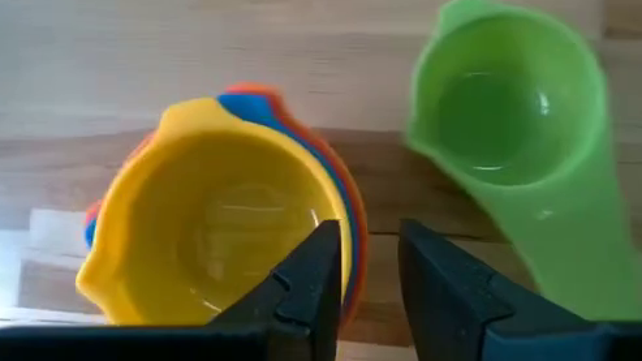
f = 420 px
Operator: Which of these two is further from the camera: point (203,280), point (113,74)?
Robot: point (113,74)
Operator: Point (203,280) is how far from point (113,74) in cm? Digits only.
Robot: 11.4
Operator: checking depth order, point (93,101) or point (455,256) nearer the camera?
Robot: point (455,256)
